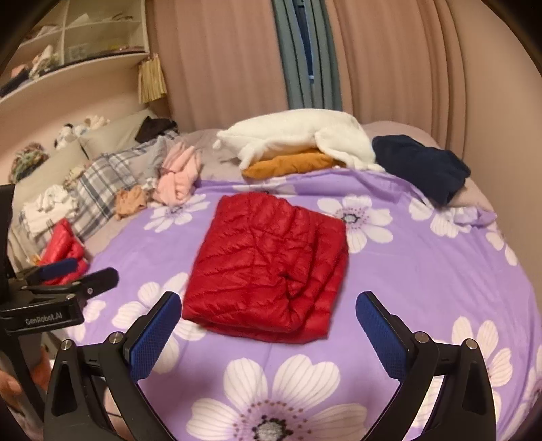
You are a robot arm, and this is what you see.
I'd like the distance from the camera to the point at (199, 84).
A. 196.4 cm
B. 336.0 cm
C. 574.9 cm
D. 114.8 cm
D

Is the point at (314, 381) located more distant from the camera compared to the point at (410, 84)?
A. No
B. Yes
A

Is the point at (325, 100) nearer than 70 cm to the camera or not?
A. No
B. Yes
A

Would you say the point at (233, 277) or the point at (391, 186) is farther from the camera?
A. the point at (233, 277)
B. the point at (391, 186)
B

How far back from the lens is the point at (435, 324)?
A. 101.6 cm
B. 24.4 cm
C. 49.8 cm
B

